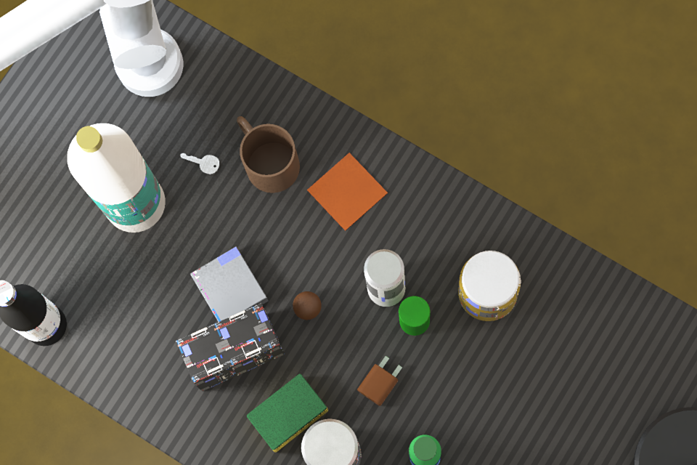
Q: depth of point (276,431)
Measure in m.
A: About 2.04 m
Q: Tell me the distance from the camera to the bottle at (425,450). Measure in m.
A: About 1.95 m
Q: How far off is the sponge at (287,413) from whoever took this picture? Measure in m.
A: About 2.05 m
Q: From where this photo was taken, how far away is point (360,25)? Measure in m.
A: About 3.20 m
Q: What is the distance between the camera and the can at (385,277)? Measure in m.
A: About 1.99 m
